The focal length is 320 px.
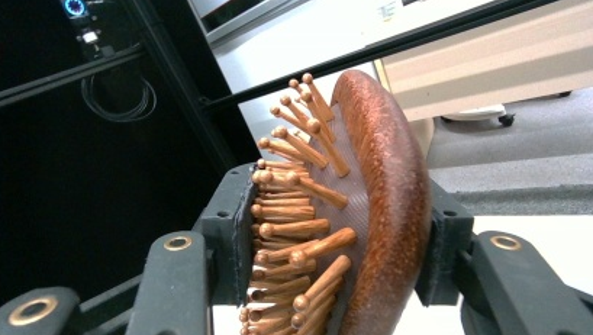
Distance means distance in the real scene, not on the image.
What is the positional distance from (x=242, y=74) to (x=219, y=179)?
518mm

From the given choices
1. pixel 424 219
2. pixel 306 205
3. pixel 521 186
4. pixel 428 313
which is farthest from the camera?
pixel 521 186

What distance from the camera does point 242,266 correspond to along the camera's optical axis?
0.083 metres

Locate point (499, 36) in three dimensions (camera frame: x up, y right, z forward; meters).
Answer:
(0.423, 0.657, 1.014)

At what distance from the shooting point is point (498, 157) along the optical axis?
4.556ft

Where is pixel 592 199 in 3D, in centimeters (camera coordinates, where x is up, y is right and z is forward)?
(-10.4, 96.6, 102.2)

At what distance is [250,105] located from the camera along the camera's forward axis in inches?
61.78

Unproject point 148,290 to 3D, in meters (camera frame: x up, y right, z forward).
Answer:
(-0.024, -0.029, 0.061)

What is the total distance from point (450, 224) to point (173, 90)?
1.442m

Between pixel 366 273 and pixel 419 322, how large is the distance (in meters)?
0.222

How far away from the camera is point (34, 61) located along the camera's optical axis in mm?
1062

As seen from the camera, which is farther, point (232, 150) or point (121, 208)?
point (232, 150)

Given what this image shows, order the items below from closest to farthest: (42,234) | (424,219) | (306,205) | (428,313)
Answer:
(424,219) → (306,205) → (428,313) → (42,234)

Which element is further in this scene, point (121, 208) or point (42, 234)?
point (121, 208)

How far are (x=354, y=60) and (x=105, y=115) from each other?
38.61 inches

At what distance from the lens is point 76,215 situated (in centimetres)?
114.2

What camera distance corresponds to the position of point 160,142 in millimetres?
1373

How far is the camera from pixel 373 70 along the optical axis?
1.251 meters

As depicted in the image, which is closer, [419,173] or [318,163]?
[419,173]

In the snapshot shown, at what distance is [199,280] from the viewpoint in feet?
0.207

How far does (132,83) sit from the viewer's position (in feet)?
4.299

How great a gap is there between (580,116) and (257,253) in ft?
6.073

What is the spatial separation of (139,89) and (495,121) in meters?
1.743
